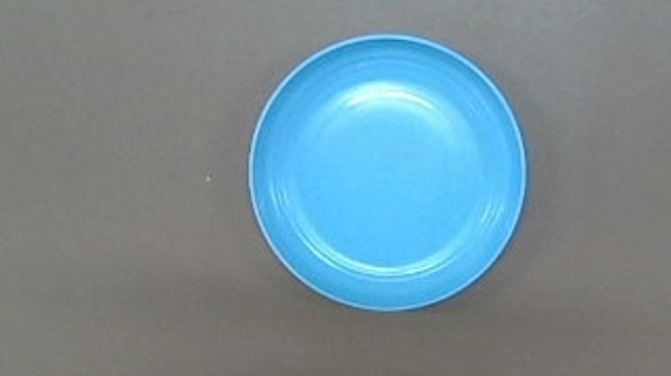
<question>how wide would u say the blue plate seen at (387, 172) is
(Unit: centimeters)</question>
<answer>19.8</answer>
